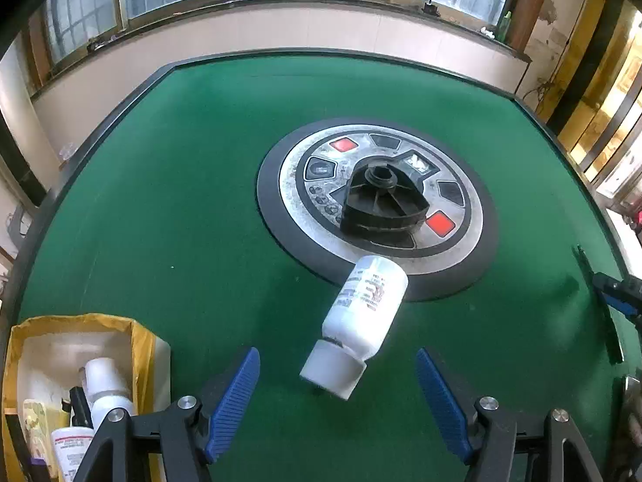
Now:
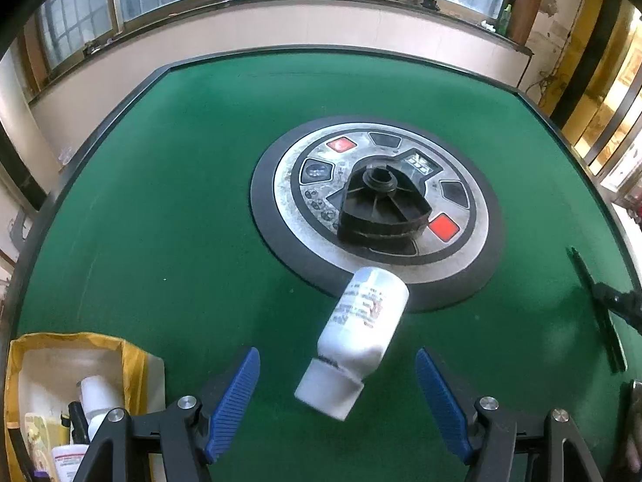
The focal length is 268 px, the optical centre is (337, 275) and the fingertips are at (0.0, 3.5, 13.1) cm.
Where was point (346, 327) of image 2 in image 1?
[350, 309]
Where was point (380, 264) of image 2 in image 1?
[381, 255]
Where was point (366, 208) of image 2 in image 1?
[367, 203]
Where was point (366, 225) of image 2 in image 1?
[368, 218]
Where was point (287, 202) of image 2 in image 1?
[292, 197]
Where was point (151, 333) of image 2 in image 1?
[155, 328]
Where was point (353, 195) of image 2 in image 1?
[355, 191]
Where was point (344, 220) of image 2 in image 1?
[348, 213]
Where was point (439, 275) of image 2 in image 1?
[436, 268]
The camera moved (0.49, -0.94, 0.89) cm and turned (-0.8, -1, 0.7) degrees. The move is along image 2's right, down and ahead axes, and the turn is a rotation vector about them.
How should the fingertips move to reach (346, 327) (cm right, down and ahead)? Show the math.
Same point in image 1: (350, 309)
Lens distortion: small
Without the rotation = (350, 309) rotated by (0.8, 1, -0.7) degrees = (355, 305)
Shift in y = 305 - 327 = -22 px
Pixels from centre = 305 - 275 = 30 px
Depth = (focal length * move down - pixels from centre * move ahead) / shift = (268 * (-0.94) - 30 * 0.89) / (-22) = (-251.92 - 26.7) / (-22) = -278.62 / (-22) = 12.7 cm
Right of the camera = (x - centre x) * depth / focal length = (346 - 337) * 12.7 / 268 = 0.4 cm
Down from the camera = (y - centre y) * depth / focal length = (327 - 275) * 12.7 / 268 = 2.5 cm
From the fingertips = (right, down, depth) - fingertips = (0.4, 2.5, 12.7) - (0.0, 3.5, 13.1) = (0.4, -1.0, -0.4) cm
Would the fingertips close on that exact spot? maybe
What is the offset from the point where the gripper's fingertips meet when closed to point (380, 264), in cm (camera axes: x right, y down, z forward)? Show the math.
Same point in image 1: (381, 255)
Lens distortion: small
Without the rotation = (381, 255) rotated by (0.8, 1, -0.7) degrees = (386, 251)
Shift in y = 251 - 264 = -13 px
Pixels from centre = 251 - 275 = -24 px
Depth = (focal length * move down - pixels from centre * move ahead) / shift = (268 * (-0.94) - (-24) * 0.89) / (-13) = (-251.92 - (-21.36)) / (-13) = -230.56 / (-13) = 17.7 cm
Right of the camera = (x - centre x) * depth / focal length = (380 - 337) * 17.7 / 268 = 2.8 cm
Down from the camera = (y - centre y) * depth / focal length = (264 - 275) * 17.7 / 268 = -0.7 cm
From the fingertips = (right, down, depth) - fingertips = (2.8, -0.7, 17.7) - (0.0, 3.5, 13.1) = (2.8, -4.2, 4.6) cm
Would the fingertips close on that exact spot? no
